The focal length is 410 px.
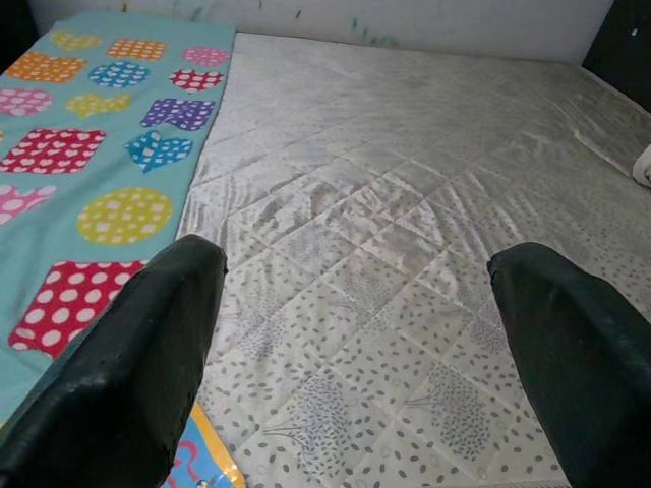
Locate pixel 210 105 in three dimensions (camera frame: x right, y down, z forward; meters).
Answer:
(-0.272, -0.318, 0.957)

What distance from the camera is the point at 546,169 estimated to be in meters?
0.935

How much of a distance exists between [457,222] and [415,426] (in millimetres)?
396

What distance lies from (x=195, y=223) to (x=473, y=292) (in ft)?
1.468

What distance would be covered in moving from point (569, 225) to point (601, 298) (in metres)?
0.823

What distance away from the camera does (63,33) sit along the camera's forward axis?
1.128 meters

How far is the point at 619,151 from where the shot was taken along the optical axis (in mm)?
1062

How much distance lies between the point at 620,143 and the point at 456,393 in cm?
98.3

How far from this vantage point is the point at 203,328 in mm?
87

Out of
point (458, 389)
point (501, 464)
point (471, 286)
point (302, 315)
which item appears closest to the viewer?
point (501, 464)

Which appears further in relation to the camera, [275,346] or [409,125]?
[409,125]

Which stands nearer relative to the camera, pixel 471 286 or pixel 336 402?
pixel 336 402

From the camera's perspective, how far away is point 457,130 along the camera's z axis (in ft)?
3.344

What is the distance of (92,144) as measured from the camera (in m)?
0.776

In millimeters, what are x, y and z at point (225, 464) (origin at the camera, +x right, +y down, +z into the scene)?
(-98, 216, 397)

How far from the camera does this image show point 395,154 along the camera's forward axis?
896 mm

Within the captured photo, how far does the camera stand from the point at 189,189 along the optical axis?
2.366 feet

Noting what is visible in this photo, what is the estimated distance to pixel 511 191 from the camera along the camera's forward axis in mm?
839

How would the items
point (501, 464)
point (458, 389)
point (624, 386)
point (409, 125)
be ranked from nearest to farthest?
point (624, 386), point (501, 464), point (458, 389), point (409, 125)

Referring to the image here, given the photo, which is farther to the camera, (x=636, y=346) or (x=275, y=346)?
(x=275, y=346)

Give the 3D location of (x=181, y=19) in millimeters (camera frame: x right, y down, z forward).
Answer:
(-475, -726, 1337)

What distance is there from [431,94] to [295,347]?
36.52 inches

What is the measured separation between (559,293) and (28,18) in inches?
66.05
